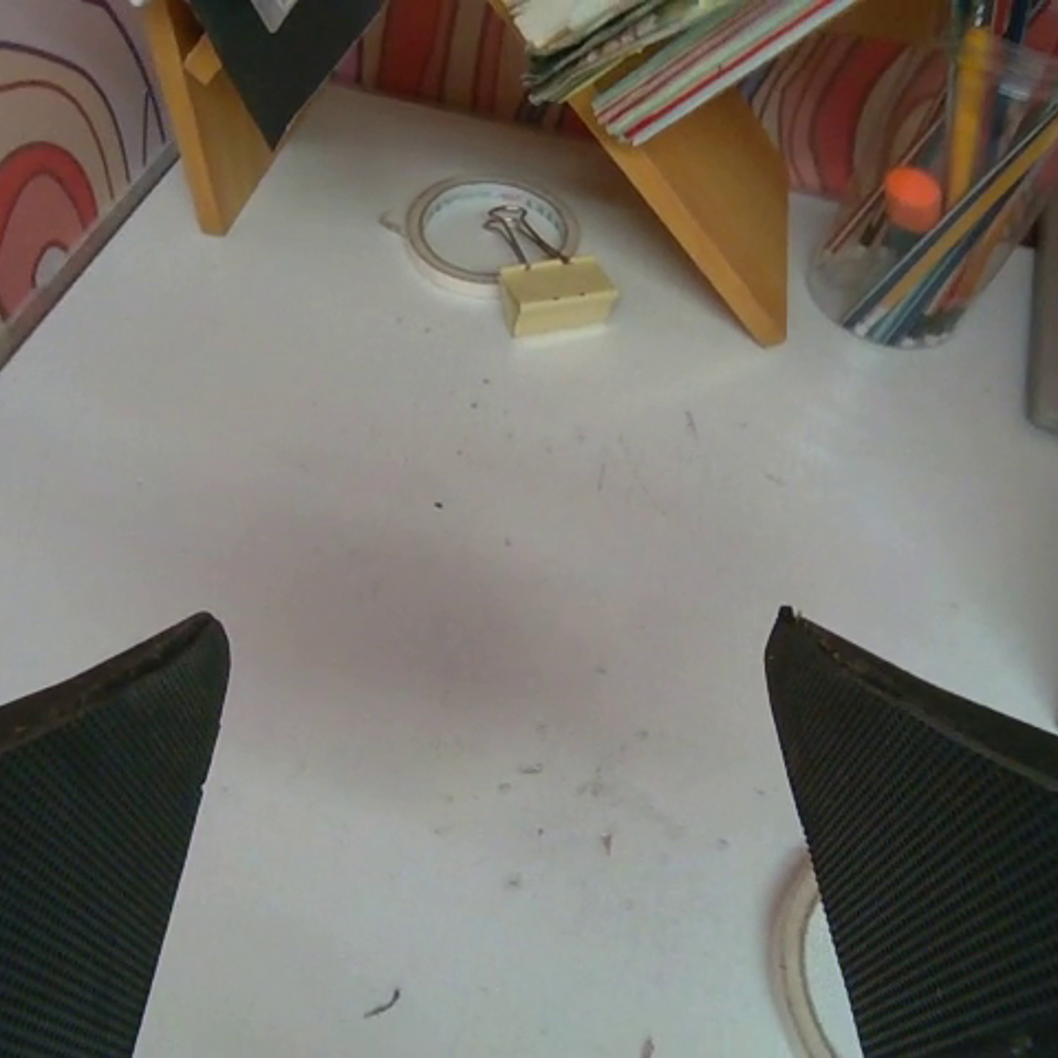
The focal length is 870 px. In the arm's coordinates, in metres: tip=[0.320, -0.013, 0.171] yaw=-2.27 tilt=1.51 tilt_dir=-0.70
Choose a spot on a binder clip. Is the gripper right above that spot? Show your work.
Binder clip: pixel (556, 294)
Going straight down, the gripper lands at: (453, 877)
Gap right in the picture ≈ 0.038 m
Gap up in the picture ≈ 0.259 m
Picture right, in the arm's axes = (cos(yaw), sin(yaw)) = (cos(-2.27), sin(-2.27)) = (-0.644, -0.765)
Picture up, in the arm's axes = (-sin(yaw), cos(yaw)) = (0.765, -0.644)
Move = gap right × picture right + gap up × picture up = 0.038 × (-0.644, -0.765) + 0.259 × (0.765, -0.644) = (0.174, -0.196) m
New position = tip + move = (0.320, -0.013) + (0.174, -0.196) = (0.494, -0.209) m
Length of the move = √(0.174² + (-0.196)²) = 0.262 m
Lined up (within 0.02 m)? 0.262 ≥ 0.02, so no
